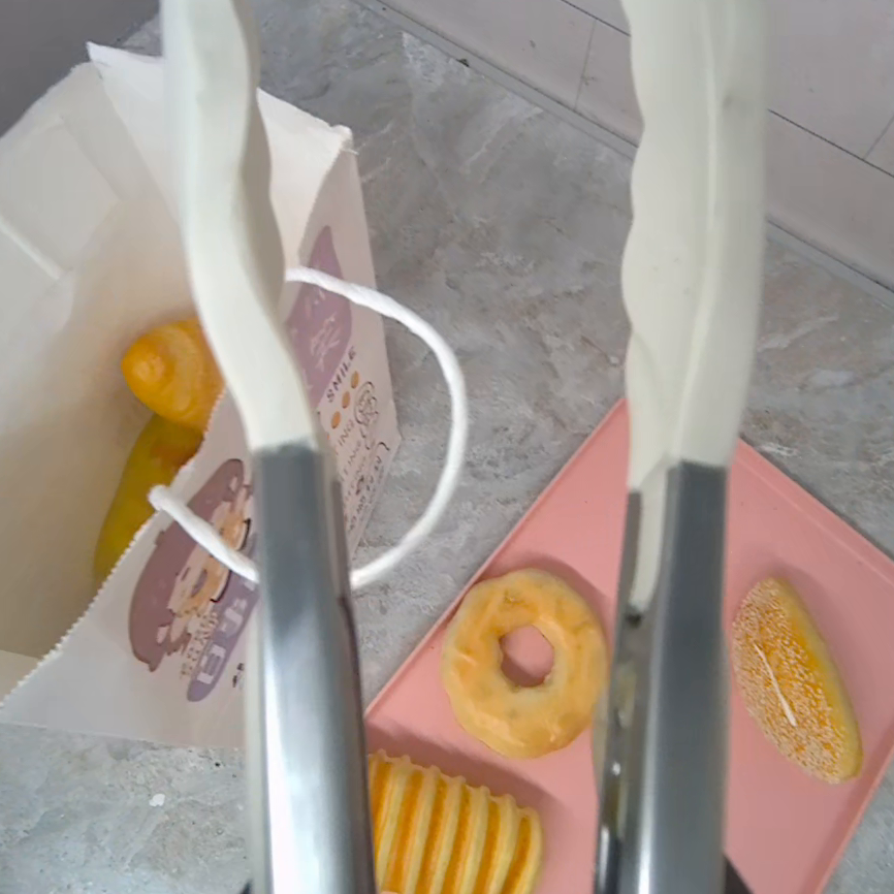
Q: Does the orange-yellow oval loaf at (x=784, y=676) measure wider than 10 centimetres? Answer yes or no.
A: no
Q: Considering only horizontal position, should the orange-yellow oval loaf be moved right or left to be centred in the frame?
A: left
